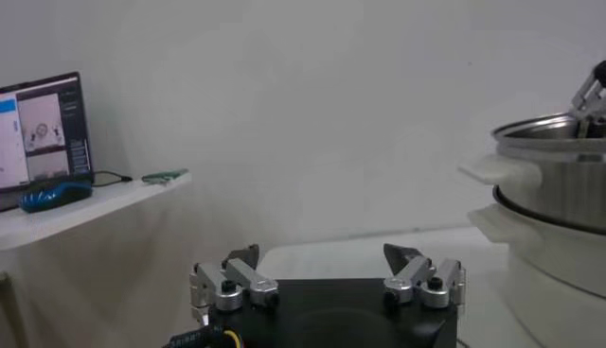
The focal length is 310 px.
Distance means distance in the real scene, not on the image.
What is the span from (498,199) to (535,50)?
1.302 ft

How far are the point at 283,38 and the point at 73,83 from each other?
18.52 inches

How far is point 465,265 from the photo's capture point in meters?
0.504

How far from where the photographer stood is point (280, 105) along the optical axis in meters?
0.674

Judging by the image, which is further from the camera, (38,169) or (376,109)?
(38,169)

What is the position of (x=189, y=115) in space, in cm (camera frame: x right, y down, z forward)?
(-26.9, -14.1, 71.7)

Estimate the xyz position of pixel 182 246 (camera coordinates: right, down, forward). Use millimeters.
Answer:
(-317, 178, 794)

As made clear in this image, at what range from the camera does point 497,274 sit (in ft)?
1.512

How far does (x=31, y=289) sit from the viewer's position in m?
0.926

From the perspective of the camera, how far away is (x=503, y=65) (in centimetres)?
58.0

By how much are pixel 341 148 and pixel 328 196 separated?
0.110m

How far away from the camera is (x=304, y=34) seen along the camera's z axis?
0.636 meters

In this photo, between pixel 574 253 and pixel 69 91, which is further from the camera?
pixel 69 91

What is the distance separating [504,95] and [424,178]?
21.5 cm

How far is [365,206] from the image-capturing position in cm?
68.4

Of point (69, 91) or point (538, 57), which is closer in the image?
point (538, 57)

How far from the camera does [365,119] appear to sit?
647mm

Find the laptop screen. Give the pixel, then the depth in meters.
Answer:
(38,128), 0.696 meters
